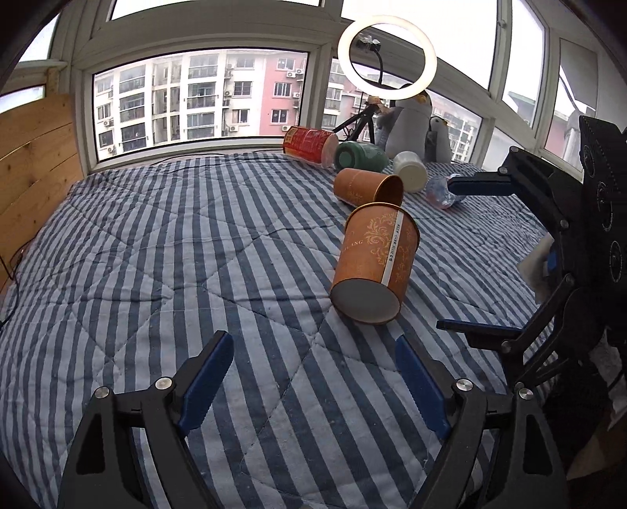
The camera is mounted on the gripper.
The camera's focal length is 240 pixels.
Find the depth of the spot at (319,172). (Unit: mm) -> approximately 464 mm
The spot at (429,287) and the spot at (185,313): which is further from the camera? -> the spot at (429,287)
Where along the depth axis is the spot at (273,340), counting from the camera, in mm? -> approximately 167 mm
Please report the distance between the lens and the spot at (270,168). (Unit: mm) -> approximately 442 mm
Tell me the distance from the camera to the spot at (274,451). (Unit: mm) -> approximately 107 mm
